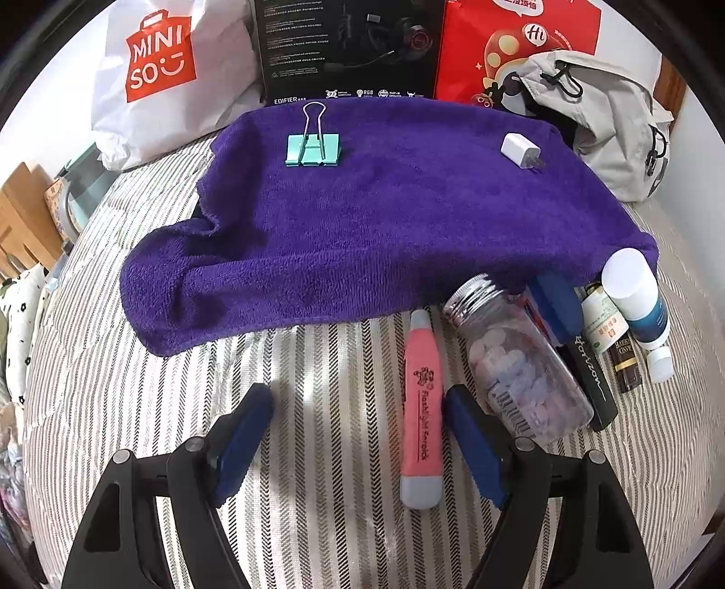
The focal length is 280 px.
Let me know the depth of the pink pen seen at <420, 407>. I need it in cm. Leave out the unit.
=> 10.6
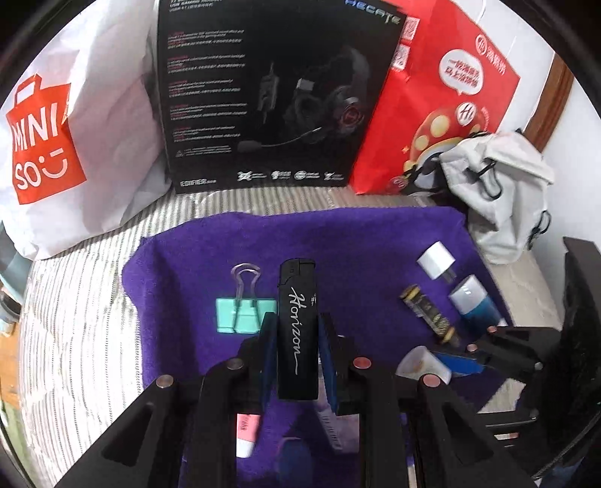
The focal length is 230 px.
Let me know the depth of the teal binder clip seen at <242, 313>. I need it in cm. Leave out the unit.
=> 15.5
